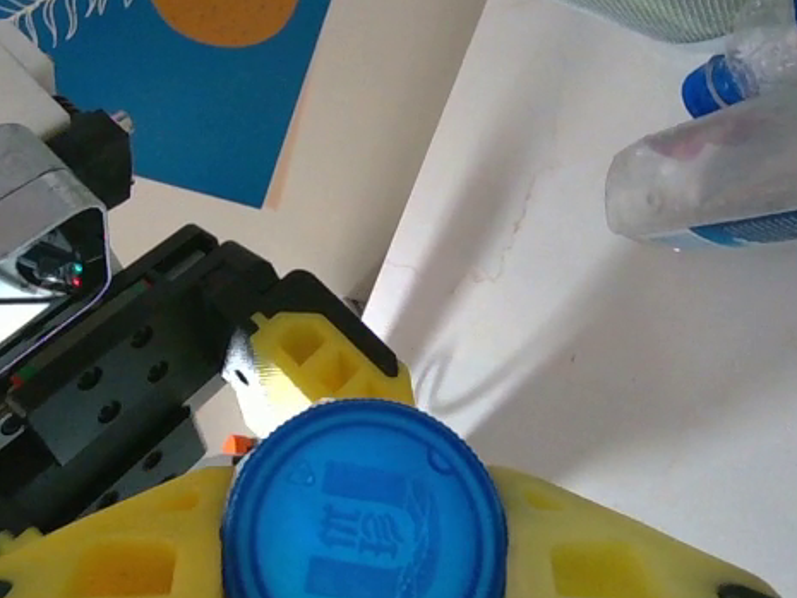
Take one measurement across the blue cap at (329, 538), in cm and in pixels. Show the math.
Real size ≈ 3.2 cm
Edge pixels: (221, 538), (506, 538)
Size in the image = 506 - 221 = 285 px
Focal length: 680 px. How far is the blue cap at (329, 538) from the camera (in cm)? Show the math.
Distance = focal length * real size / size in the image = 680 * 3.2 / 285 = 7.6 cm
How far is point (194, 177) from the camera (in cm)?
68.8
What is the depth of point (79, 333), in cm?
16.7
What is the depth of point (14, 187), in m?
0.116
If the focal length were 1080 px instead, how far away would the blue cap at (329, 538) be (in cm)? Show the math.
Distance = focal length * real size / size in the image = 1080 * 3.2 / 285 = 12.1 cm
